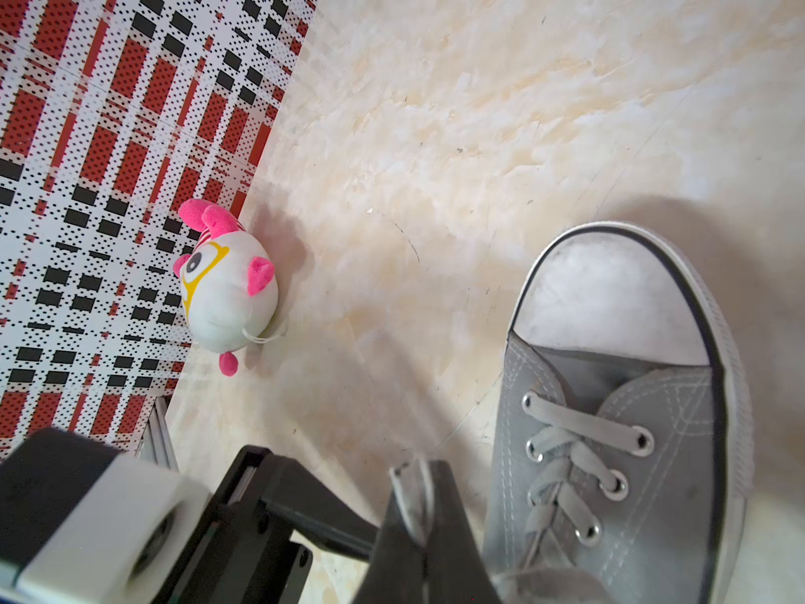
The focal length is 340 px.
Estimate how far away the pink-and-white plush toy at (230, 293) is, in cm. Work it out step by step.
Physical size ≈ 16.0 cm
Edge pixels: (206, 201), (244, 346)
Apparent size = √((244 − 206)² + (346 − 201)²) = 150 px
Depth = focal length × physical size ÷ apparent size = 340 × 16.0 ÷ 150 = 36.3 cm
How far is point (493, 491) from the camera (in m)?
0.15
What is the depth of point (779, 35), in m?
0.14
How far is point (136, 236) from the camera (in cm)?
51.6
